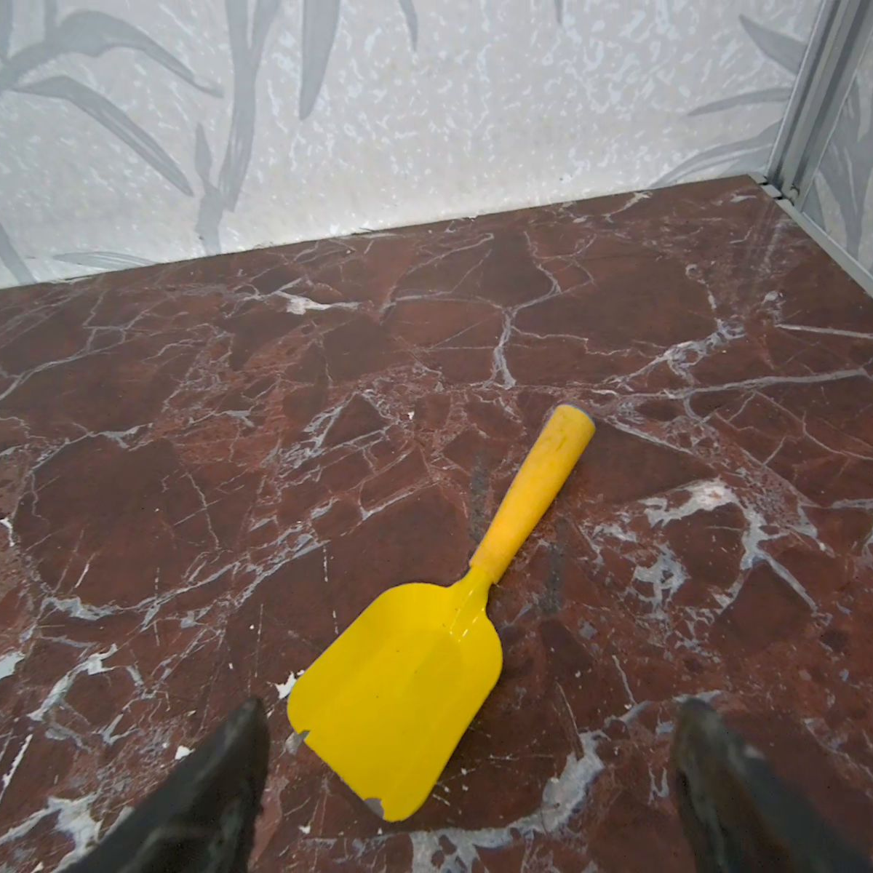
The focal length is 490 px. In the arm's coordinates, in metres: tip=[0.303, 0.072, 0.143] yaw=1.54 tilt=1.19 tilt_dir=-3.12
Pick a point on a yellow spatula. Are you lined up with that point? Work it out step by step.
Yellow spatula: pixel (389, 695)
Where the gripper would land, going straight down: (504, 814)
Gap right in the picture ≈ -0.047 m
Gap up in the picture ≈ 0.039 m
Picture right, in the arm's axes = (cos(yaw), sin(yaw)) = (cos(1.54), sin(1.54)) = (0.031, 1.000)
Picture up, in the arm's axes = (-sin(yaw), cos(yaw)) = (-1.000, 0.031)
Move = gap right × picture right + gap up × picture up = -0.047 × (0.031, 1.000) + 0.039 × (-1.000, 0.031) = (-0.040, -0.046) m
Target = tip + move = (0.303, 0.072) + (-0.040, -0.046) = (0.263, 0.026) m
Distance to move = √((-0.040)² + (-0.046)²) = 0.061 m
Lined up (within 0.02 m)? 0.061 ≥ 0.02, so no
